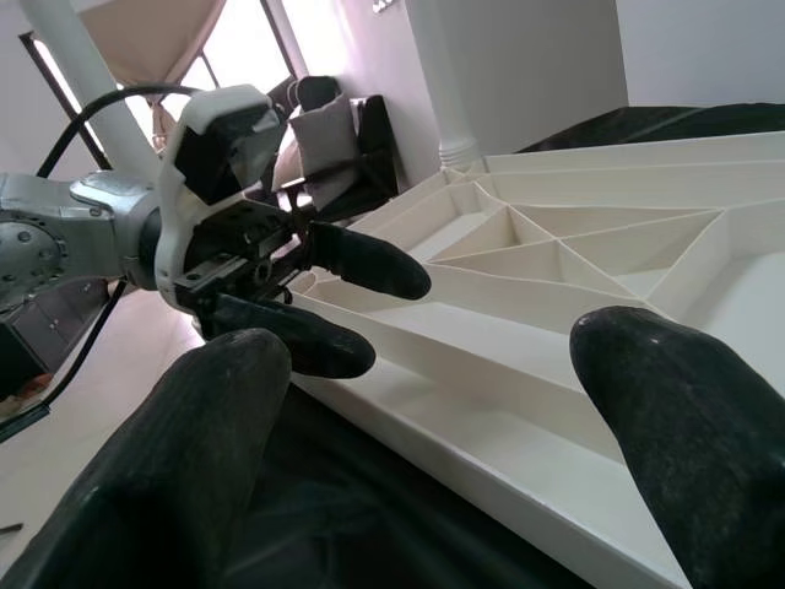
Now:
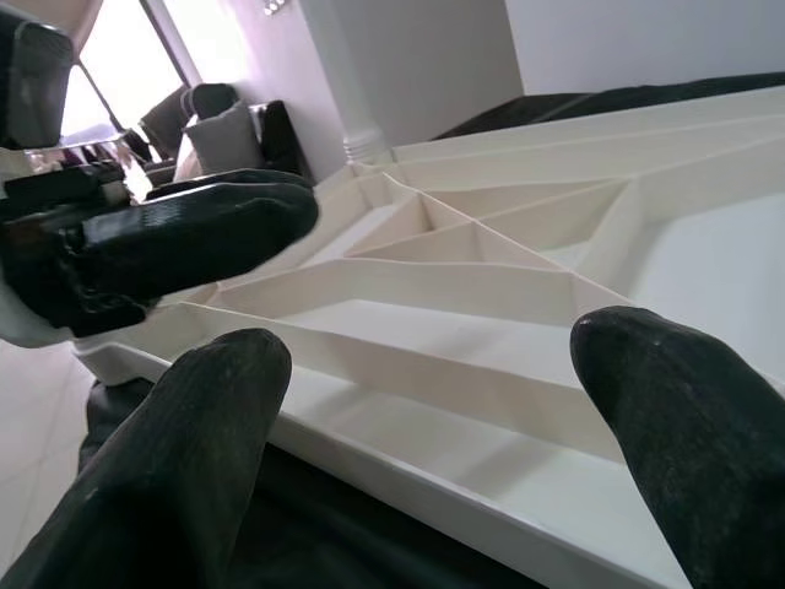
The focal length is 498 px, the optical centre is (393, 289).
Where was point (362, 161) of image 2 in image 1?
[455, 168]
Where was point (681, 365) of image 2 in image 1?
on the gripper
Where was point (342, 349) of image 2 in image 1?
[425, 346]
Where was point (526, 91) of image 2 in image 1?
[630, 101]
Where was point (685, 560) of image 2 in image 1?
on the gripper
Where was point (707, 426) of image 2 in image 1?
on the gripper
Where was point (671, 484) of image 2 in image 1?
on the gripper
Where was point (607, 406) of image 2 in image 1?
on the gripper
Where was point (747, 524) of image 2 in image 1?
on the gripper
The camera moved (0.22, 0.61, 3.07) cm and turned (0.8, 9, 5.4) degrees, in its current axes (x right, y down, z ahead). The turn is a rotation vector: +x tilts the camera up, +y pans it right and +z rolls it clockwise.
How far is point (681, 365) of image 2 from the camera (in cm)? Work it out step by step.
In image 1: it moves with the camera, so can't triangulate
Depth by eye ≈ 7.0 cm
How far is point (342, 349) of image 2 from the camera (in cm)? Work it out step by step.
In image 1: (425, 346)
Lens distortion: small
Corrected for the turn = (425, 346) rotated by (-0.8, -9, -5.4) degrees = (352, 354)
Parallax in x = 352 − 342 = 10 px
Pixels from centre = 352 − 393 = -41 px
Depth = (focal length × move right − pixels from centre × move ahead) ÷ parallax = (498 × 0.22 − (-41) × 3.07) ÷ 10 = (109.56 − (-125.87)) ÷ 10 = 235.43 ÷ 10 = 23.5 cm
